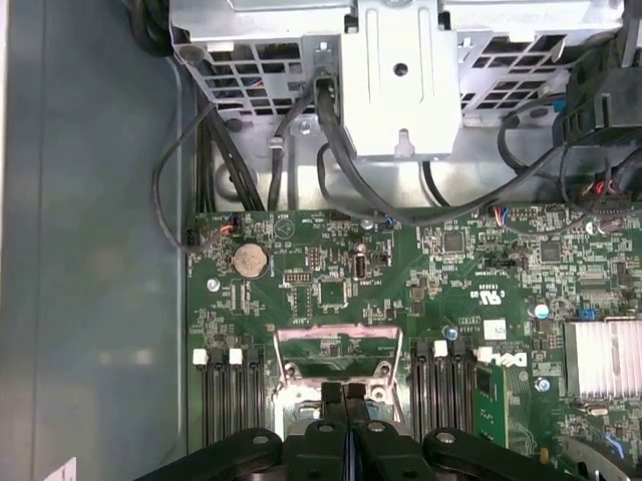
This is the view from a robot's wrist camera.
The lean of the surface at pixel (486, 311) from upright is 86°.
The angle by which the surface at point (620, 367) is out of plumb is 80°.
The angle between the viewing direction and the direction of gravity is 8°.
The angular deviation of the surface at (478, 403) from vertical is 12°.
